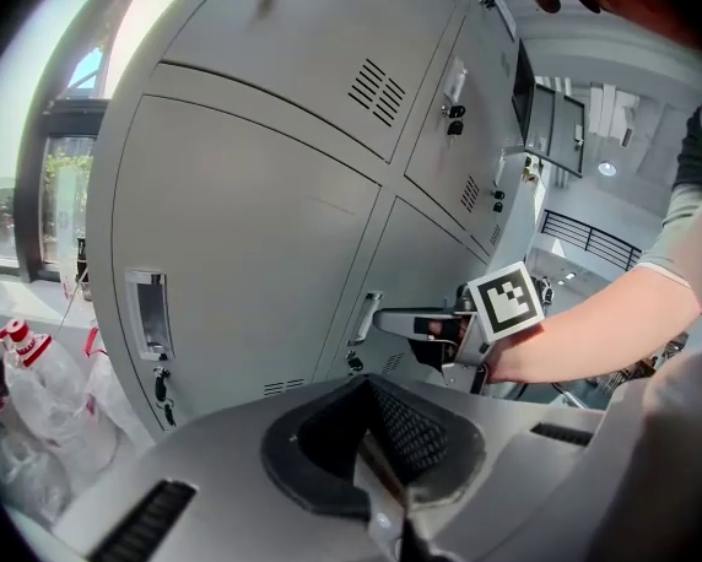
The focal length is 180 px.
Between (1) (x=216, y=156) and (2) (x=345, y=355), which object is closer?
(1) (x=216, y=156)

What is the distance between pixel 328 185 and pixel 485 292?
0.195 m

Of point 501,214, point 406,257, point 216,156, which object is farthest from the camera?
point 501,214

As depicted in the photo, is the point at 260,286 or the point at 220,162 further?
the point at 260,286

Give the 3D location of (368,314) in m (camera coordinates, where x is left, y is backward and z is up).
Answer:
(-0.030, -0.313, -0.058)

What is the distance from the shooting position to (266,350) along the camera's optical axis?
0.758 feet

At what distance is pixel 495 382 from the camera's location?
0.174 m

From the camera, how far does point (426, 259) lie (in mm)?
340

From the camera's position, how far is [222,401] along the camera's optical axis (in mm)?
220

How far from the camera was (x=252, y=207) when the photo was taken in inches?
6.21

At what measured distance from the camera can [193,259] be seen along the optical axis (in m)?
0.145

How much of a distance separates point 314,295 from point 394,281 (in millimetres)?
145

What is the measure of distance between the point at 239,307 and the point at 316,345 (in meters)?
0.131

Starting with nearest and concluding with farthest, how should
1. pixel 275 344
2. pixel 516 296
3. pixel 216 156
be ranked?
pixel 216 156
pixel 516 296
pixel 275 344

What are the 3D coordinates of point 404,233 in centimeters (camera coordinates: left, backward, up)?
(-8.2, -27.9, 7.4)

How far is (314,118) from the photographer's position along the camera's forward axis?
147 mm

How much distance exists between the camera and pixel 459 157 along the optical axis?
0.276 m

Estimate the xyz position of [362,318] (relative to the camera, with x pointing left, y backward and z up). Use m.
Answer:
(-0.019, -0.309, -0.063)

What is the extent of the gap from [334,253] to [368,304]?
0.116 meters

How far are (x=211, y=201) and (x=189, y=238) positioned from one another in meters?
0.038

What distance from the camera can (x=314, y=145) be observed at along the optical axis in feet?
0.526

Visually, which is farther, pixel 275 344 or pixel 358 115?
pixel 275 344

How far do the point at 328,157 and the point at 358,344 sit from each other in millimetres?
298
